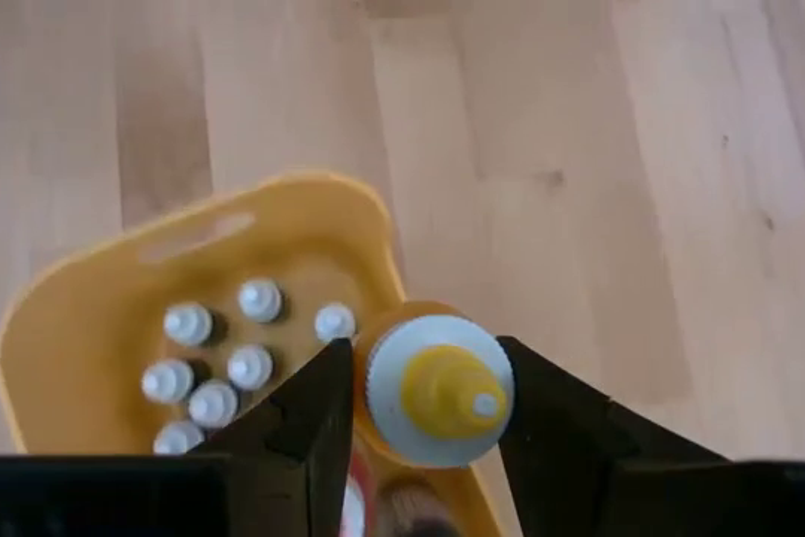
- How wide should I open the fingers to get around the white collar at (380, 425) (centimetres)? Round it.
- About 3 centimetres.
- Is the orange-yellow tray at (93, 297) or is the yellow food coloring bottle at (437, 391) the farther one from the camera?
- It's the orange-yellow tray.
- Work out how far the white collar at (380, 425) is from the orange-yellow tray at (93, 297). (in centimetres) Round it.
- Roughly 15 centimetres.
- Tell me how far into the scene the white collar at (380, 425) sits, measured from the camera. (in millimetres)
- That's 86 millimetres.
